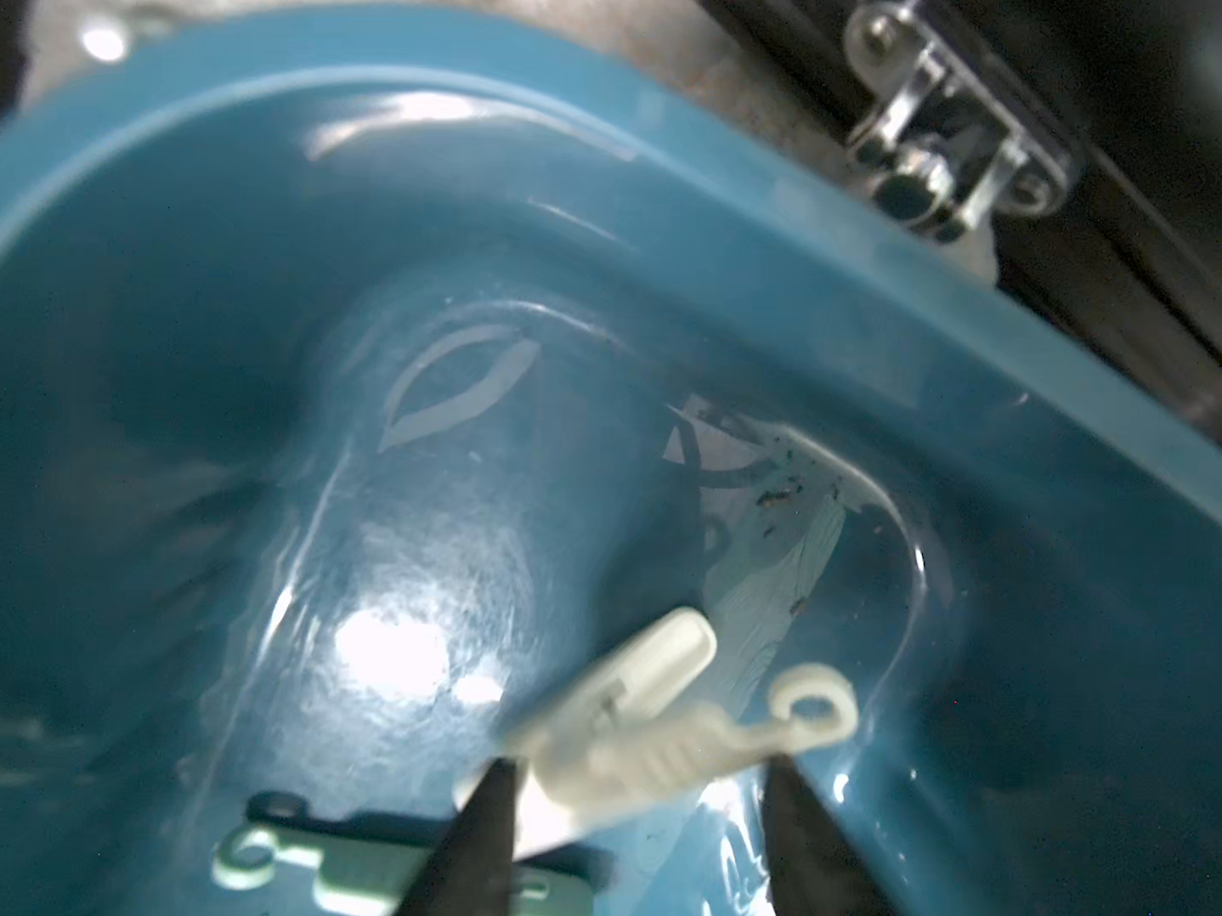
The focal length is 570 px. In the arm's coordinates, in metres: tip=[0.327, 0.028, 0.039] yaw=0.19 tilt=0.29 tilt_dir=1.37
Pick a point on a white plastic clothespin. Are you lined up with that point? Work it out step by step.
White plastic clothespin: at (637, 707)
Where the gripper would land: (619, 695)
Offset right in the image ≈ 0.005 m
Offset up in the image ≈ -0.003 m
Image right, in the arm's axes = (cos(yaw), sin(yaw)) = (cos(0.19), sin(0.19)) = (0.982, 0.189)
Image up, in the arm's axes = (-sin(yaw), cos(yaw)) = (-0.189, 0.982)
Move = offset right × image right + offset up × image up = 0.005 × (0.982, 0.189) + (-0.003) × (-0.189, 0.982) = (0.005, -0.002) m
Target = tip + move = (0.327, 0.028) + (0.005, -0.002) = (0.332, 0.026) m
Distance to move = √(0.005² + (-0.002)²) = 0.005 m
Lined up (within 0.02 m)? 0.005 < 0.02, so yes
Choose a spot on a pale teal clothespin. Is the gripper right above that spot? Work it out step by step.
Pale teal clothespin: at (347, 866)
Where the gripper would land: (619, 695)
Offset right in the image ≈ -0.058 m
Offset up in the image ≈ -0.035 m
Image right, in the arm's axes = (cos(yaw), sin(yaw)) = (cos(0.19), sin(0.19)) = (0.982, 0.189)
Image up, in the arm's axes = (-sin(yaw), cos(yaw)) = (-0.189, 0.982)
Move = offset right × image right + offset up × image up = -0.058 × (0.982, 0.189) + (-0.035) × (-0.189, 0.982) = (-0.050, -0.045) m
Target = tip + move = (0.327, 0.028) + (-0.050, -0.045) = (0.277, -0.017) m
Distance to move = √((-0.050)² + (-0.045)²) = 0.067 m
Lined up (within 0.02 m)? 0.067 ≥ 0.02, so no
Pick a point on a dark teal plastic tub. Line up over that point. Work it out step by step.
Dark teal plastic tub: at (64, 153)
Where the gripper would land: (619, 695)
Offset right in the image ≈ -0.049 m
Offset up in the image ≈ 0.082 m
Image right, in the arm's axes = (cos(yaw), sin(yaw)) = (cos(0.19), sin(0.19)) = (0.982, 0.189)
Image up, in the arm's axes = (-sin(yaw), cos(yaw)) = (-0.189, 0.982)
Move = offset right × image right + offset up × image up = -0.049 × (0.982, 0.189) + 0.082 × (-0.189, 0.982) = (-0.064, 0.071) m
Target = tip + move = (0.327, 0.028) + (-0.064, 0.071) = (0.263, 0.099) m
Distance to move = √((-0.064)² + 0.071²) = 0.096 m
Lined up to begin with (within 0.02 m)? 0.096 ≥ 0.02, so no
